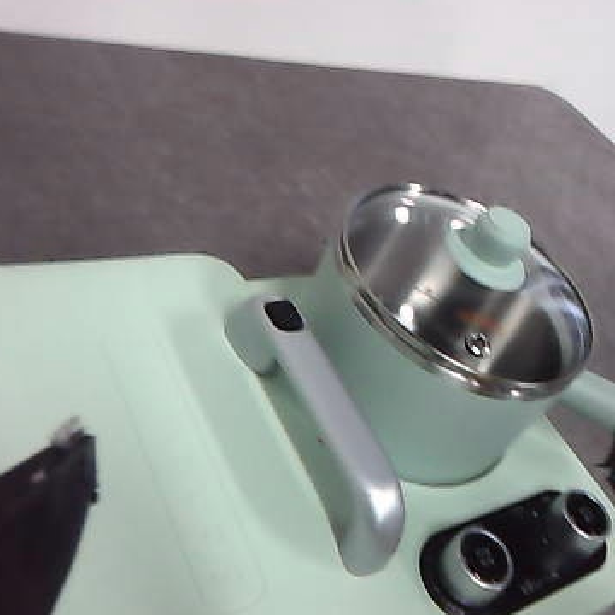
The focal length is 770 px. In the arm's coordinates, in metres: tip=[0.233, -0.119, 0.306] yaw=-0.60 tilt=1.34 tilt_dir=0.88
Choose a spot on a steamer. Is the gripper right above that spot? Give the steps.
Steamer: pixel (438, 409)
Where the gripper would land: below the picture
Error right in the picture ≈ 0.102 m
Error up in the picture ≈ 0.193 m
Picture right, in the arm's axes = (cos(yaw), sin(yaw)) = (cos(-0.60), sin(-0.60)) = (0.825, -0.565)
Picture up, in the arm's axes = (-sin(yaw), cos(yaw)) = (0.565, 0.825)
Move = error right · picture right + error up · picture up = 0.102 · (0.825, -0.565) + 0.193 · (0.565, 0.825) = (0.193, 0.102) m
Target = tip + move = (0.233, -0.119) + (0.193, 0.102) = (0.426, -0.017) m
Distance to move = √(0.193² + 0.102²) = 0.218 m
Lined up (within 0.02 m)? 0.218 ≥ 0.02, so no
